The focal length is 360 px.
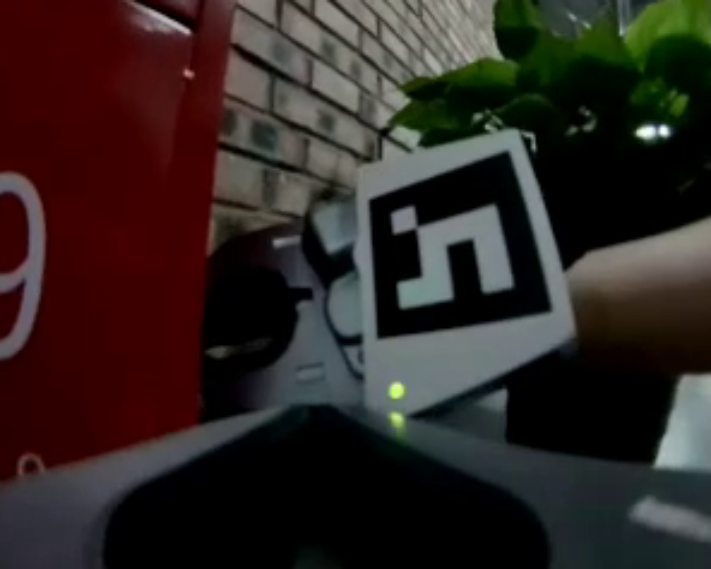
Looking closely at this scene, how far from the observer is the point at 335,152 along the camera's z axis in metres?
0.500

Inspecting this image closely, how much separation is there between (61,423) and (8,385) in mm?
21

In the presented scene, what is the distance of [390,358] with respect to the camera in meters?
0.107

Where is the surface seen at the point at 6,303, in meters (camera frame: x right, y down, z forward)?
(-0.096, 0.009, 0.074)

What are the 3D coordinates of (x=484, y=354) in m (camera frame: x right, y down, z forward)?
(0.033, 0.018, 0.094)

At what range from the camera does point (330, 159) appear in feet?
1.618

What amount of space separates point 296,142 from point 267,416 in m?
0.401

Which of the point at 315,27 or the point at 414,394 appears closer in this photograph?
the point at 414,394

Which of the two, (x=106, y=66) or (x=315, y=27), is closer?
(x=106, y=66)

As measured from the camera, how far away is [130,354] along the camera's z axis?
10.8 centimetres

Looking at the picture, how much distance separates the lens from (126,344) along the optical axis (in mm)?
106

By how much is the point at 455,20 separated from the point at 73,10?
3.936 ft

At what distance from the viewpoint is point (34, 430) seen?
0.082 metres

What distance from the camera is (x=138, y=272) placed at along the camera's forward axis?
0.107 m

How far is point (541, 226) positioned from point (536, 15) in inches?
16.35

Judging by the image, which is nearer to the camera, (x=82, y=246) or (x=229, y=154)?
(x=82, y=246)

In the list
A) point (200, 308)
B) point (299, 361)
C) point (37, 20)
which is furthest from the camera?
point (299, 361)

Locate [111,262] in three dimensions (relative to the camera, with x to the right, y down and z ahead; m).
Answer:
(-0.077, -0.005, 0.099)

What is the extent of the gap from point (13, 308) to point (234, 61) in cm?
37.0

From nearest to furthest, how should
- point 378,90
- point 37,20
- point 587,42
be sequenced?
point 37,20 < point 587,42 < point 378,90

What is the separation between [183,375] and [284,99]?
0.390 meters

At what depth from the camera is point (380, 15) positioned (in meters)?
0.587

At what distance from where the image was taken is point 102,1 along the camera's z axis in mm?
79
